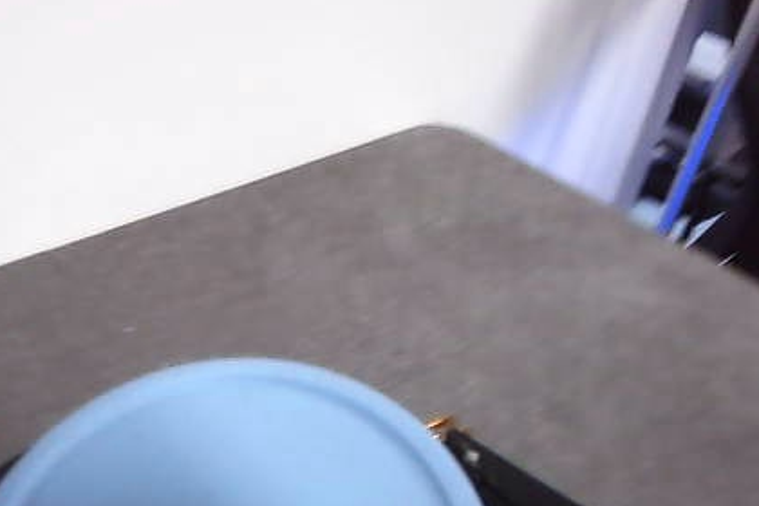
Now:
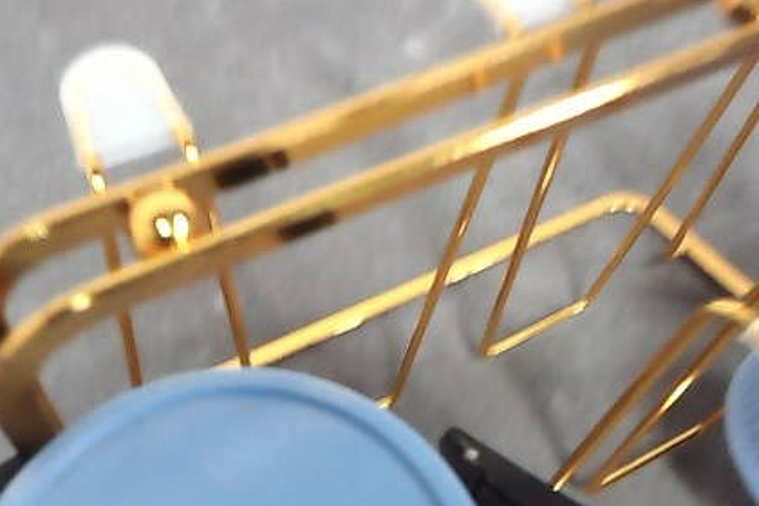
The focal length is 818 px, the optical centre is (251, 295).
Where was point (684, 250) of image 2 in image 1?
out of view
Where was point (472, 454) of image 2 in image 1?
on the gripper
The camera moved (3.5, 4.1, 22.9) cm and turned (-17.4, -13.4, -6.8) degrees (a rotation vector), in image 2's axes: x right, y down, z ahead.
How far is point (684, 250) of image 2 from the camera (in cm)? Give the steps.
Same point in image 1: out of view, so can't triangulate
Depth by eye ≈ 30.9 cm
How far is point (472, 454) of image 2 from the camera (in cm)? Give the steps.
Same point in image 1: it moves with the camera, so can't triangulate
Depth by eye ≈ 12.0 cm
